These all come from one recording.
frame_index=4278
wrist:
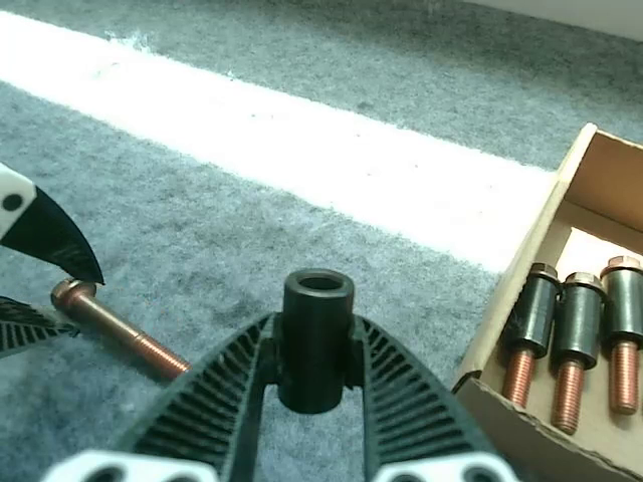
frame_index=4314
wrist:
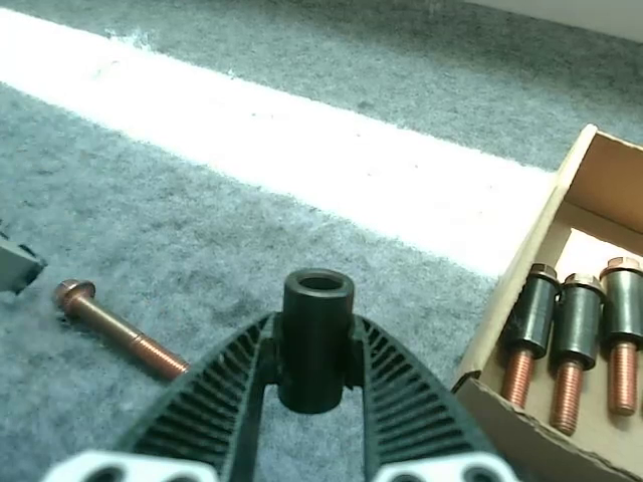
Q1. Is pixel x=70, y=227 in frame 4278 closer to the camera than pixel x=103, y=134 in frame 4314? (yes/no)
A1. Yes

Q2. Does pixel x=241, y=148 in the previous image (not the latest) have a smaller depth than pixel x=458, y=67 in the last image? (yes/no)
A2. Yes

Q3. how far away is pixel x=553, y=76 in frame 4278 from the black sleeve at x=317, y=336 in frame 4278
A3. 0.312 m

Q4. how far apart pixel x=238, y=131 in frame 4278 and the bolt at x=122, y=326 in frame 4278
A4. 0.145 m

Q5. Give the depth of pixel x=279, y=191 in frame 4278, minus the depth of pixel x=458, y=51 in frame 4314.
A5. -0.092 m

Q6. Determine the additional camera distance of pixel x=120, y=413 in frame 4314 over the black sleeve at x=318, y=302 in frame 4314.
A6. 0.067 m

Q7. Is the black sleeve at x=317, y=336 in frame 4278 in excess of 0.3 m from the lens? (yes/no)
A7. No

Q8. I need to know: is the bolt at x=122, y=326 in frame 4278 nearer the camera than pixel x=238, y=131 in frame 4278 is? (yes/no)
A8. Yes

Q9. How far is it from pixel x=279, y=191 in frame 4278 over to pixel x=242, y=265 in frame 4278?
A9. 0.054 m

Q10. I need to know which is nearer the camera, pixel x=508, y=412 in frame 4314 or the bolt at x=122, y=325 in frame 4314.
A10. Pixel x=508, y=412 in frame 4314

